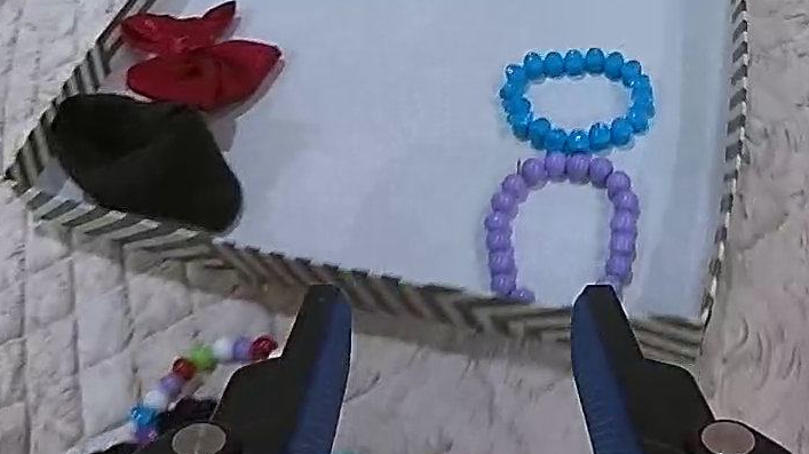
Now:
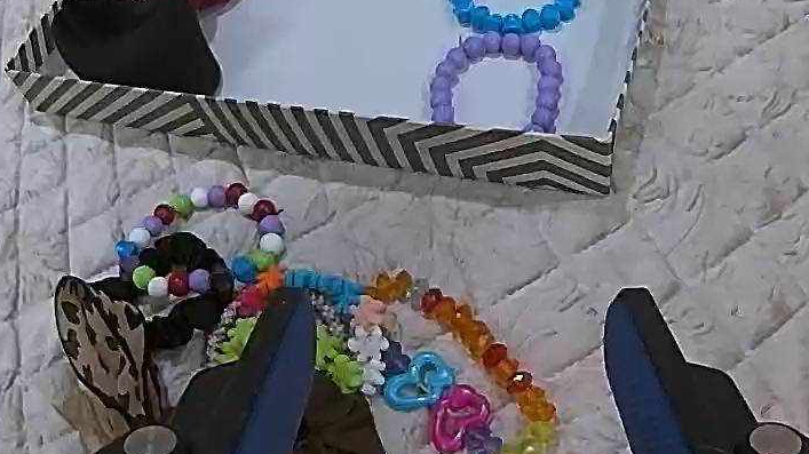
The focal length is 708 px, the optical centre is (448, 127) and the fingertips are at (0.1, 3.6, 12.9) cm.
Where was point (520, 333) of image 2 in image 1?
out of view
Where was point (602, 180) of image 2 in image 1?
[690, 352]
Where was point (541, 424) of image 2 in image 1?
out of view
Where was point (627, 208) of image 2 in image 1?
[715, 376]
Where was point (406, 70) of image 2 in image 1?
[456, 203]
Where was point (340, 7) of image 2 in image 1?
[376, 112]
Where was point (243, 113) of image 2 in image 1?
[267, 261]
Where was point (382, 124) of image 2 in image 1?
[433, 291]
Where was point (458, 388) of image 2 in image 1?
out of view
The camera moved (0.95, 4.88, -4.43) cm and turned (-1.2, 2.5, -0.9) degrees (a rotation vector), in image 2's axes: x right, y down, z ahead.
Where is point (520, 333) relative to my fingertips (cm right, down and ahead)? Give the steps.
Match in image 1: out of view, so can't triangulate
Depth by eye: about 23.7 cm
Right of the camera: about 2.5 cm
Down from the camera: about 7.1 cm
From the fingertips = (right, down, depth) - fingertips = (2.5, 7.1, 23.7) - (0.1, 3.6, 12.9) = (2.4, 3.5, 10.8) cm
Between the fingers? no
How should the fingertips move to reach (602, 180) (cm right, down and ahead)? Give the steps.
Match in image 1: (690, 352)
Lens distortion: too large to triangulate
Depth by eye: about 25.6 cm
Right of the camera = (x - centre x) * depth / focal length = (602 - 448) * 25.6 / 708 = 5.6 cm
Down from the camera = (y - centre y) * depth / focal length = (180 - 127) * 25.6 / 708 = 1.9 cm
From the fingertips = (right, down, depth) - fingertips = (5.6, 1.9, 25.6) - (0.1, 3.6, 12.9) = (5.5, -1.7, 12.7) cm
Between the fingers? no
